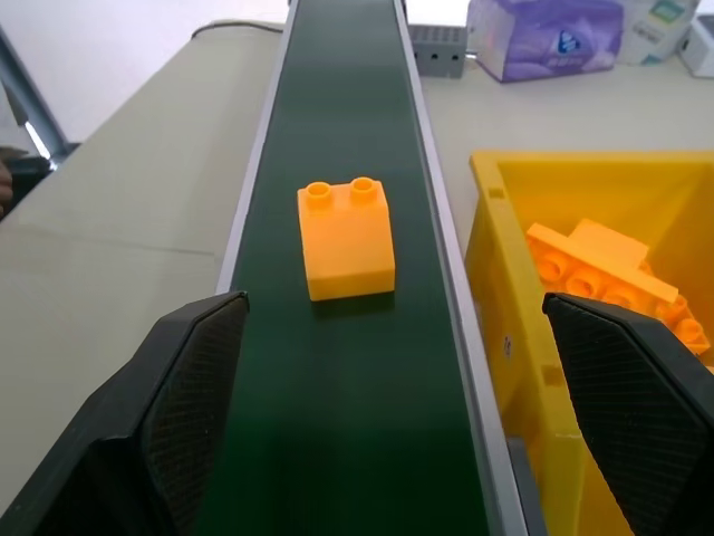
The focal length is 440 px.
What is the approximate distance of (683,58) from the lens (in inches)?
17.58

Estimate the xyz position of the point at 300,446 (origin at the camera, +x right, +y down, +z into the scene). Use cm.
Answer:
(-1.6, 4.9, 12.1)

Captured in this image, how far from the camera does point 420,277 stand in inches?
6.43

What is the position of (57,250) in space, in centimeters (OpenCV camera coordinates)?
(-19.6, -1.2, 28.4)

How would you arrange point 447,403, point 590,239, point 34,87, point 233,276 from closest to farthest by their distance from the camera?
point 447,403 < point 233,276 < point 590,239 < point 34,87

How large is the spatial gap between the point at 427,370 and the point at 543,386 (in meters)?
0.034

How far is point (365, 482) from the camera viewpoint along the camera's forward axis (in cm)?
11.4

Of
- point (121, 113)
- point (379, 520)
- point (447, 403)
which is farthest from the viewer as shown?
point (121, 113)

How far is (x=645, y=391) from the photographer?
0.221 ft

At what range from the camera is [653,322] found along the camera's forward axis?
75 millimetres

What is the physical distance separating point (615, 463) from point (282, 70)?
292 mm

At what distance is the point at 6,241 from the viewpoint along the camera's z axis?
29.0cm

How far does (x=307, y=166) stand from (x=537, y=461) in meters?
0.159

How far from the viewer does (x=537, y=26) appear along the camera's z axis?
1.300ft

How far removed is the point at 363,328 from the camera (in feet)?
0.487

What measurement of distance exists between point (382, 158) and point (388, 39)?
0.162 metres

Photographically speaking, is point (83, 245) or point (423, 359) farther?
point (83, 245)

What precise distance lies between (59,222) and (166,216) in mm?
75

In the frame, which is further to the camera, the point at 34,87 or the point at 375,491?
the point at 34,87

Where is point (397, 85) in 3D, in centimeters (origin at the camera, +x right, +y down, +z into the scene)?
(2.6, -11.6, 27.6)

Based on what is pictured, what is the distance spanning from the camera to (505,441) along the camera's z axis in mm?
122

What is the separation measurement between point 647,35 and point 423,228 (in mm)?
415
